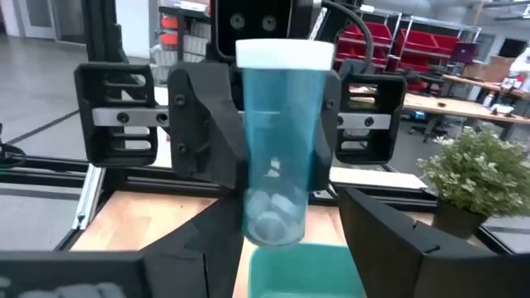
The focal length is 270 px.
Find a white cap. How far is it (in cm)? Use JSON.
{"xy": [262, 54], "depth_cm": 7.4}
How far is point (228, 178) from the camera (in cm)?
8.7
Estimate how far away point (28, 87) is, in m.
3.292
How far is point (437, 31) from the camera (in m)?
4.214
